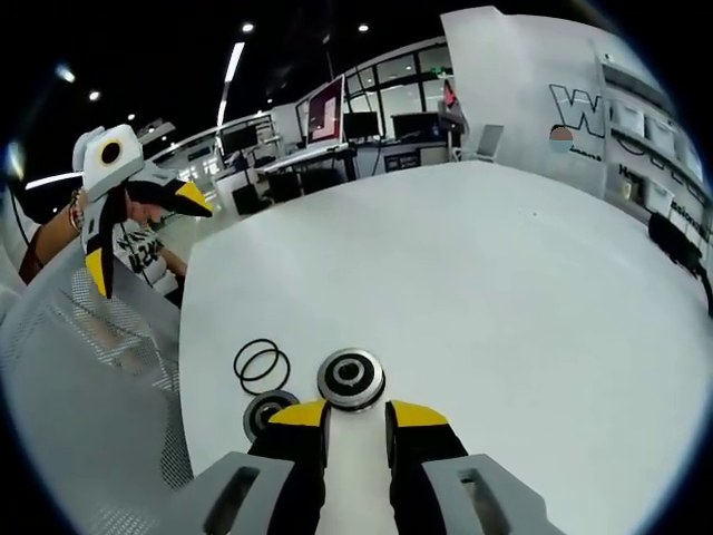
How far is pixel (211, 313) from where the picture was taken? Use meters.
0.237 meters.
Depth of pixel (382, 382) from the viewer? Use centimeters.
13.6 centimeters.
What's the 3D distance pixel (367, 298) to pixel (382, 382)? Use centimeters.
10.1 centimeters.
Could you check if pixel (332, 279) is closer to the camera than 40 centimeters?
Yes.
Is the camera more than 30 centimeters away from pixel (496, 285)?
No.
